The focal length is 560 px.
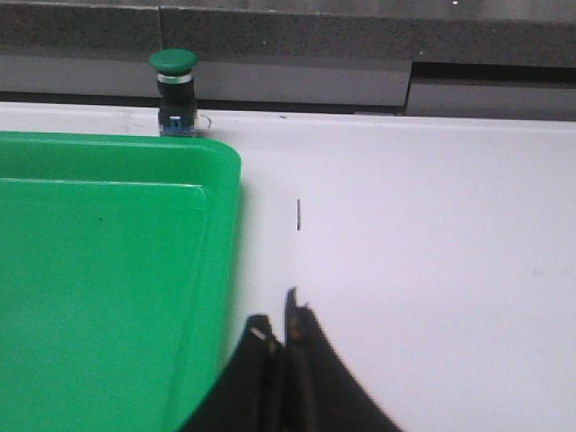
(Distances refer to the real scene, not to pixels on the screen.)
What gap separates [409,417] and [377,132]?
291 millimetres

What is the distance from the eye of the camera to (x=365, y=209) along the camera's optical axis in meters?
0.407

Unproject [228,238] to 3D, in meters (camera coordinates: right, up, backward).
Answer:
(-0.035, -0.013, -0.331)

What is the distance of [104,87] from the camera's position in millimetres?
526

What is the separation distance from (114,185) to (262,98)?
0.183 metres

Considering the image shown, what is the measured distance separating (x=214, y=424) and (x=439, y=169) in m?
0.409

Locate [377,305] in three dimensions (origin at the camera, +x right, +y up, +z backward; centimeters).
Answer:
(5.2, -5.2, -33.0)

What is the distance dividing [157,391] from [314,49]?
0.329 metres

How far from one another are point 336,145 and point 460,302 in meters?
0.193

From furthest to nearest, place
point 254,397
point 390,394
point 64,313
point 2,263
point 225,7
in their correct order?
point 225,7
point 2,263
point 64,313
point 390,394
point 254,397

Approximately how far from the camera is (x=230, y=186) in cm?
37.5

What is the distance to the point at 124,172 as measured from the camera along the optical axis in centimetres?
41.4

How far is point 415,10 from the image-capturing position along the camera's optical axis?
0.492 m

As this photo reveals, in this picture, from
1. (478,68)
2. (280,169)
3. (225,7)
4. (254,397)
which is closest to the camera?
(254,397)

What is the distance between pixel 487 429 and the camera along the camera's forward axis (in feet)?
0.885

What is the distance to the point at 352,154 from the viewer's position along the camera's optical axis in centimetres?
47.0

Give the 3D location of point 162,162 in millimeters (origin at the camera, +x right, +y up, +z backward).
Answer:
(-93, 39, -413)

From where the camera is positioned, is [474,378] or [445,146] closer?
[474,378]

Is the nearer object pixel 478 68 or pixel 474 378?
pixel 474 378

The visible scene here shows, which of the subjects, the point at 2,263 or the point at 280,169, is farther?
the point at 280,169

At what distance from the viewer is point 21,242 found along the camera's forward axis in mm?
356

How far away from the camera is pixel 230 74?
0.516m

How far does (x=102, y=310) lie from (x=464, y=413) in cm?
19.6
